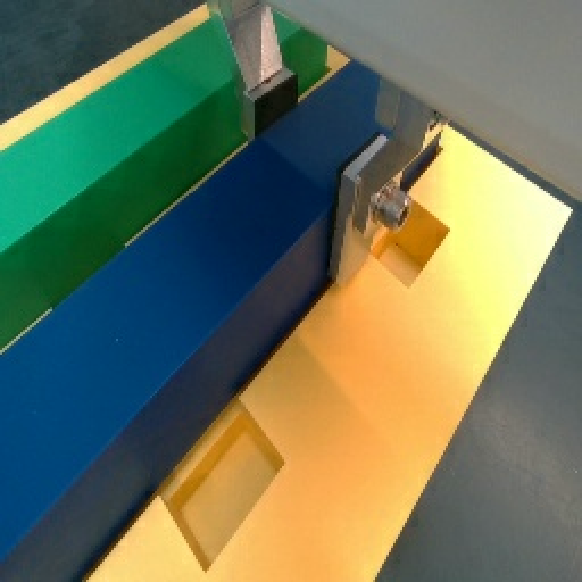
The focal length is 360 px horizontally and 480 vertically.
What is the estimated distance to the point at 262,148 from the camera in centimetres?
11.9

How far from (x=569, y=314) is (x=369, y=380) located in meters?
0.148

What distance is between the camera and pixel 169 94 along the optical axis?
0.486 ft

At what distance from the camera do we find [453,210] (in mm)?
157

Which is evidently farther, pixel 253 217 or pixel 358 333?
pixel 358 333

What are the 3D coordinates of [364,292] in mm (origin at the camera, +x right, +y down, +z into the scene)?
(31, 0, 139)

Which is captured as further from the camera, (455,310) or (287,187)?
(455,310)

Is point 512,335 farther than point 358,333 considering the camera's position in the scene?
Yes

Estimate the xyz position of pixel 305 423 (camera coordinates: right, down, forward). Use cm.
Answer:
(0.7, 3.2, 11.7)

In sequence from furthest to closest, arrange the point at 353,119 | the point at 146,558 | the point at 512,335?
the point at 512,335 → the point at 353,119 → the point at 146,558

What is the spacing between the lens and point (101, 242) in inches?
5.55

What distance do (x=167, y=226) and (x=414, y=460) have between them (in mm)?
93

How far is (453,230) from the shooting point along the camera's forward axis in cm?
15.2

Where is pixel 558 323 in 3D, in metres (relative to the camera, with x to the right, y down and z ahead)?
(0.150, 0.012, 0.193)

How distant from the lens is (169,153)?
0.147m

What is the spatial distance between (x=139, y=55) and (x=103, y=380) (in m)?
0.180

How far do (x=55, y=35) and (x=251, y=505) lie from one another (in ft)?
0.936

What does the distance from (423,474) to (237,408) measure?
64 millimetres

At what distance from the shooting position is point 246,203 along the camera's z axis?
10.8 centimetres

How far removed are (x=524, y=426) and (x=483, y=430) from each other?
20 mm

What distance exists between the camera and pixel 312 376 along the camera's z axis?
0.124 m

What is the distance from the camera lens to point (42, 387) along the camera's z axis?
8.1cm

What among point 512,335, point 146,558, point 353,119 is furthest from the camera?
point 512,335
